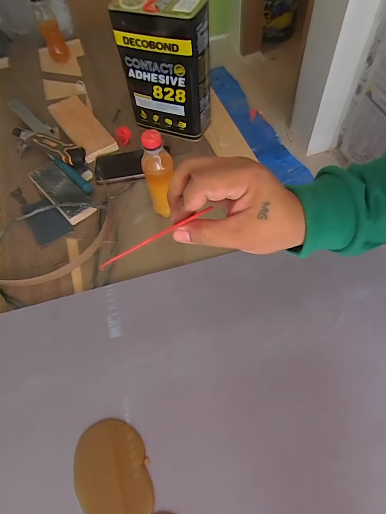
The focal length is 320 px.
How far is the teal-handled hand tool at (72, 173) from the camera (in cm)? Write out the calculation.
Opposite edges: (52, 157), (92, 192)
Physical span across the view: about 11.2 cm
Span in the image = sqrt((92 - 52)^2 + (192 - 157)^2) = 53 px
Distance = focal length * physical span / span in the image = 320 * 11.2 / 53 = 67.6 cm
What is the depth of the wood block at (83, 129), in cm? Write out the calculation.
Opposite edges: (61, 100), (103, 154)
Physical span across the view: about 16.4 cm
Span in the image = sqrt((103 - 61)^2 + (154 - 100)^2) = 68 px
Distance = focal length * physical span / span in the image = 320 * 16.4 / 68 = 77.2 cm
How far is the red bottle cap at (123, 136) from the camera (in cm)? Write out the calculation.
Opposite edges: (123, 125), (123, 145)
Physical span across the view: about 4.5 cm
Span in the image = 145 - 125 = 20 px
Distance = focal length * physical span / span in the image = 320 * 4.5 / 20 = 72.0 cm
